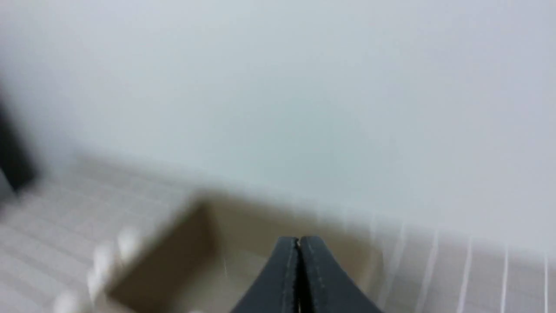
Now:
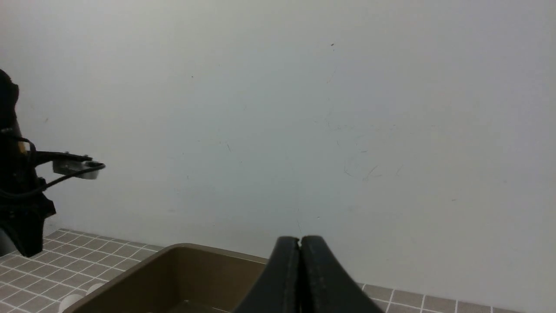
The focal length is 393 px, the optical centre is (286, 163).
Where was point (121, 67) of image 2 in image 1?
out of view
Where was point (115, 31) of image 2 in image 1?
out of view
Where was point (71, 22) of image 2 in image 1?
out of view
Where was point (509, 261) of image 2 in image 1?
out of view
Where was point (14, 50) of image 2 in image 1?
out of view
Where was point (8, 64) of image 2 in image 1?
out of view
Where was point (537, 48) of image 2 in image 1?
out of view
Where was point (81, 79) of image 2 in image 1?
out of view
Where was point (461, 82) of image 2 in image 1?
out of view
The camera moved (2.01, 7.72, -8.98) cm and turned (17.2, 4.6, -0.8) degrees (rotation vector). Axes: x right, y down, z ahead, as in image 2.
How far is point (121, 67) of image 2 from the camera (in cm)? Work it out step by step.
Same point in image 1: out of view, so can't triangulate
Depth ≈ 75.7 cm
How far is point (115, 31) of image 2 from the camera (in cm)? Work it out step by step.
Same point in image 1: out of view, so can't triangulate
Depth ≈ 73.8 cm
